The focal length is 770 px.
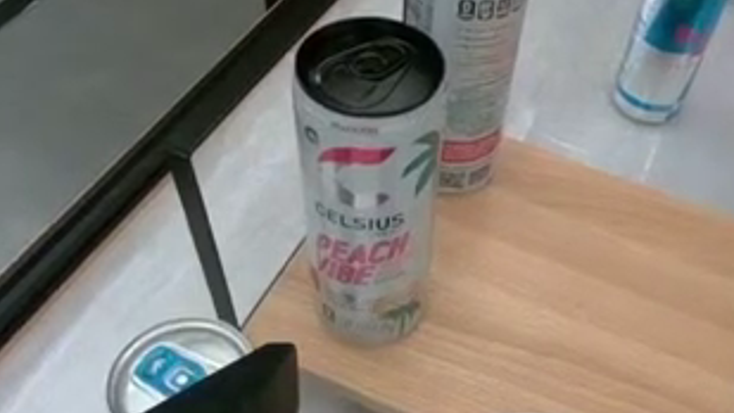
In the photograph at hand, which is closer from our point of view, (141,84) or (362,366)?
(362,366)

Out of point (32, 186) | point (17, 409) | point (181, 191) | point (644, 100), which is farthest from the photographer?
point (32, 186)

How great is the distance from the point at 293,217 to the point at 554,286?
0.174m

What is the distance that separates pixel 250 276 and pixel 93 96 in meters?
1.471

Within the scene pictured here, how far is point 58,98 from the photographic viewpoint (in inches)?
70.62

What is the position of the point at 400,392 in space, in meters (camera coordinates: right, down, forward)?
(0.016, 0.089, 0.363)

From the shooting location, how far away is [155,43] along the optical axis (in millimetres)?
1926

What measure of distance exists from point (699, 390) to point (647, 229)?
10.3cm

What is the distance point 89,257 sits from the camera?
1.548 feet

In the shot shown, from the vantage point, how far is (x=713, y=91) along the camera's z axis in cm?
57.8

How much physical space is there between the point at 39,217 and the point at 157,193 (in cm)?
117.9

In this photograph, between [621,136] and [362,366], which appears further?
[621,136]

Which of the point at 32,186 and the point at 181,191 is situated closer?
the point at 181,191

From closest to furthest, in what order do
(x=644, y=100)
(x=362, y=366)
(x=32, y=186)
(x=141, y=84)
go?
(x=362, y=366)
(x=644, y=100)
(x=32, y=186)
(x=141, y=84)

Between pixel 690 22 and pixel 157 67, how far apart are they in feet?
5.118

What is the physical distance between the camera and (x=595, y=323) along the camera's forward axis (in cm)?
38.7

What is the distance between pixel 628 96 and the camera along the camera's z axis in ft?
1.793

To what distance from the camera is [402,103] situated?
0.885 feet

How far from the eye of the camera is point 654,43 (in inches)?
19.90

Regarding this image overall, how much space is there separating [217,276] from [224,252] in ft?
0.448

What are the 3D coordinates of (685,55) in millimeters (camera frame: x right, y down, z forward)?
(214, -101, 502)

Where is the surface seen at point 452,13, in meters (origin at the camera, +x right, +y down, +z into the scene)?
(0.039, -0.087, 0.348)

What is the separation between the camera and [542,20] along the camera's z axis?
0.630 m
